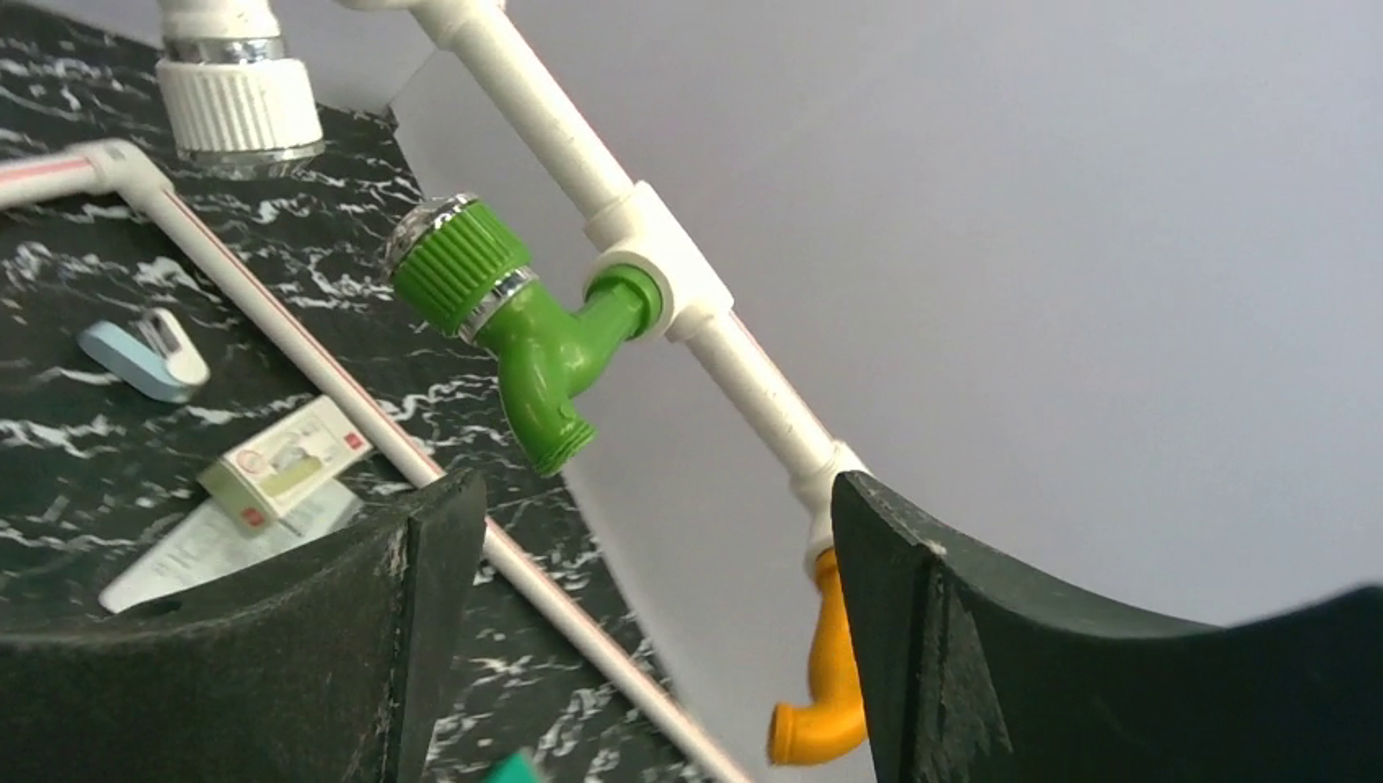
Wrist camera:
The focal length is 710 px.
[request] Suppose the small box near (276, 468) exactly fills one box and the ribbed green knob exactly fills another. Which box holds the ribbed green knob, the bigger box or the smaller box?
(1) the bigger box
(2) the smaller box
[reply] (2) the smaller box
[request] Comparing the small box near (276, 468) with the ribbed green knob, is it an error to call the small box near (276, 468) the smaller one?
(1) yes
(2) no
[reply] (1) yes
